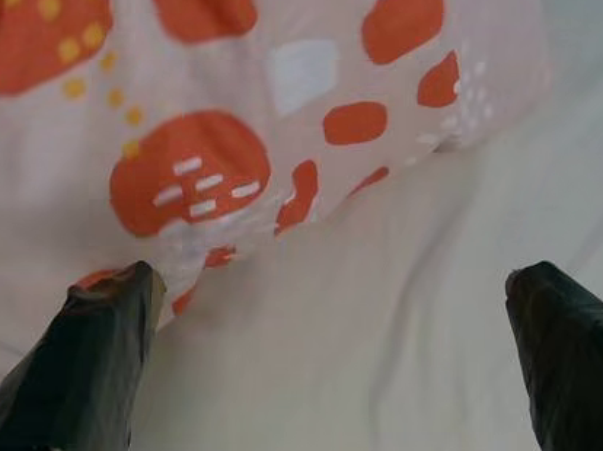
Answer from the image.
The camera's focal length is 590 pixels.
Query: How far is point (9, 149) located from point (296, 175)? Measure in millimetres.
Result: 169 mm
Query: Depth to point (45, 85), please. Measure in millimetres.
Result: 253 mm
Query: Compute the depth of point (3, 297) in camera coordinates. Measure in millimetres.
Result: 293 mm
Query: What distance is point (296, 175) from the camera at? Measure in millimetres.
Result: 371 mm
Query: Which object has the greater depth, point (37, 6) or point (402, 56)?
Result: point (402, 56)
Query: How far is it from point (37, 6) over to point (3, 297)? Measure in millimetres.
Result: 143 mm
Query: Point (565, 368) is how far from point (45, 85)? Measure in millimetres.
Result: 237 mm
